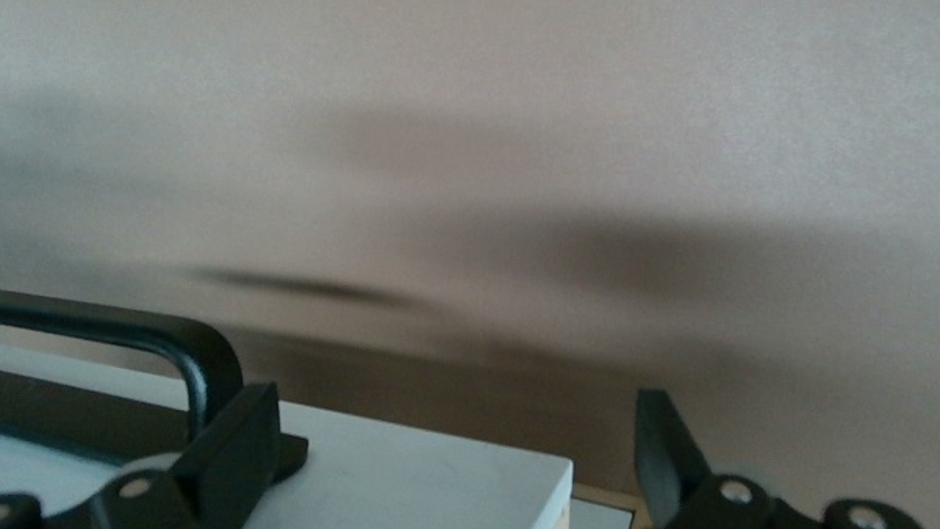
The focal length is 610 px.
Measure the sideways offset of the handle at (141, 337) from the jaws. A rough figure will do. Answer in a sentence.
Laterally, the handle at (141, 337) lies away from the gripper tips by 9 centimetres left.
